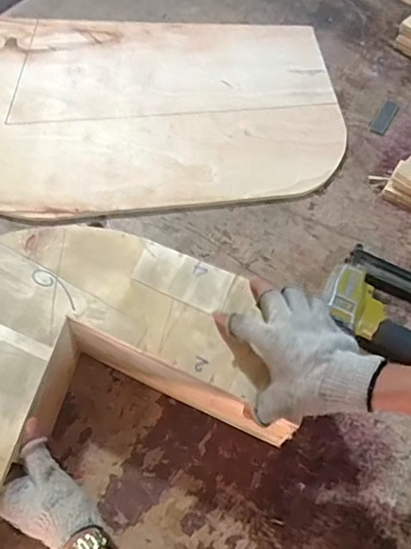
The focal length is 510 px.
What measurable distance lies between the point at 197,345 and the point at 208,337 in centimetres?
1.5

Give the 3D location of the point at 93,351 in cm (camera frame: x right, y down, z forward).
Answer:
(-14.2, 9.8, 64.1)

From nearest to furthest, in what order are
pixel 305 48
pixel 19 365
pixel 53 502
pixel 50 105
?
pixel 53 502 < pixel 19 365 < pixel 50 105 < pixel 305 48

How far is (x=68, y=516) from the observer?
47.9 cm

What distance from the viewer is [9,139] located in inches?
31.96

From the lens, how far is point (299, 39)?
972 mm

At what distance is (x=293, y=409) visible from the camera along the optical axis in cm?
50.6

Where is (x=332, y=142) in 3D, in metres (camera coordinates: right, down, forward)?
(0.206, -0.215, 0.862)

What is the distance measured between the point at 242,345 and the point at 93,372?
20.9 cm

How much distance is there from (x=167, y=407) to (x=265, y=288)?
0.198 metres

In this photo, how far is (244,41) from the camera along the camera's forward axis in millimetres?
949

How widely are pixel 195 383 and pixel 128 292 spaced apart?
12.9cm

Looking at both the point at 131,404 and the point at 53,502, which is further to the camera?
the point at 131,404

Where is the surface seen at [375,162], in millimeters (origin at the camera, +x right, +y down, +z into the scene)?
(271, -179, 851)

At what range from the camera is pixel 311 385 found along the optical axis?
1.599 ft

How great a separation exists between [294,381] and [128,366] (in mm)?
220

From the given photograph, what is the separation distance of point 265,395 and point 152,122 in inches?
20.28

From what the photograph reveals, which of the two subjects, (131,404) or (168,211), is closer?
(131,404)

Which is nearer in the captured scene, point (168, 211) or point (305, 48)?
point (168, 211)

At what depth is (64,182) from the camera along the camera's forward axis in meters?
0.777

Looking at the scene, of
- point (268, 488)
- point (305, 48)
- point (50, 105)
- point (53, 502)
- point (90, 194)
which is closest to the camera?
point (53, 502)

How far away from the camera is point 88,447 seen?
60.7 centimetres

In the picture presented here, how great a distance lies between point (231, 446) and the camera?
0.625 m
